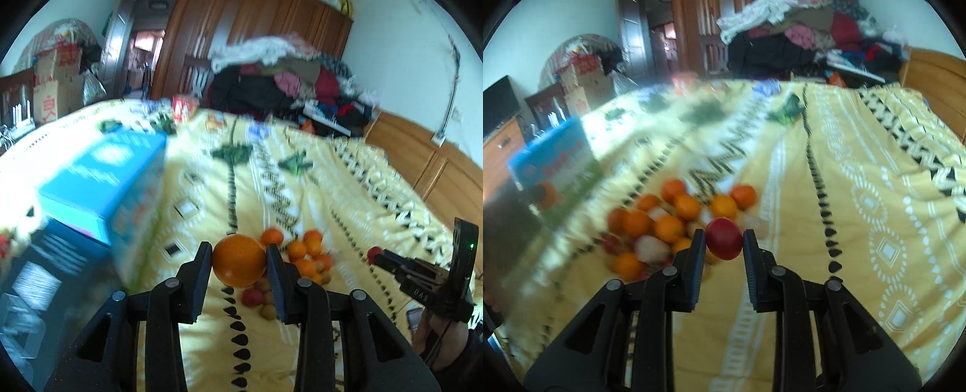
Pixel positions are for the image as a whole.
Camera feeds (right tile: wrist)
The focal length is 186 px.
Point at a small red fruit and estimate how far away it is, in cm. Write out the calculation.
Position in the image: (724, 243)
Endpoints: (723, 217), (725, 260)
Span in the image = √((725 − 723)² + (260 − 217)²) = 43 px
True span ≈ 2.9 cm
Depth = focal length × true span / span in the image = 186 × 2.9 / 43 = 12.5 cm
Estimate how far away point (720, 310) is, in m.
0.156
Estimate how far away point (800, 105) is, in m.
0.444
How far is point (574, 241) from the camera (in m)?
0.211
